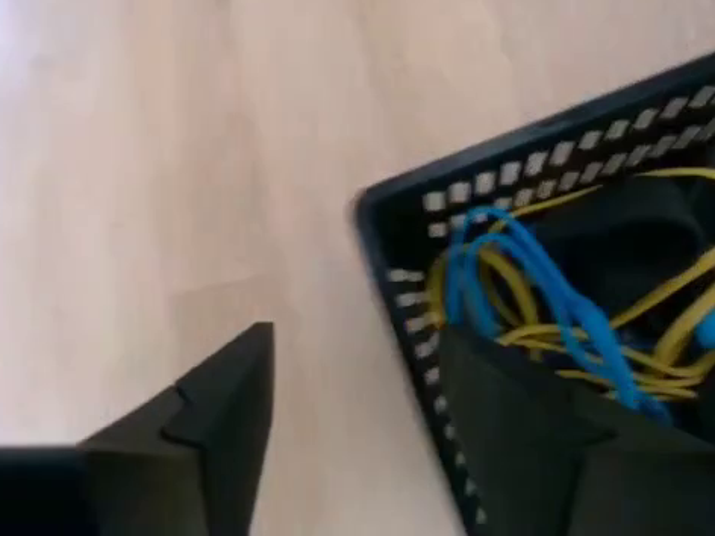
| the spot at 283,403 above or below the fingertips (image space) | below |
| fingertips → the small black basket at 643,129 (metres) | 0.088 |
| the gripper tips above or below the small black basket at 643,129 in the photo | below |
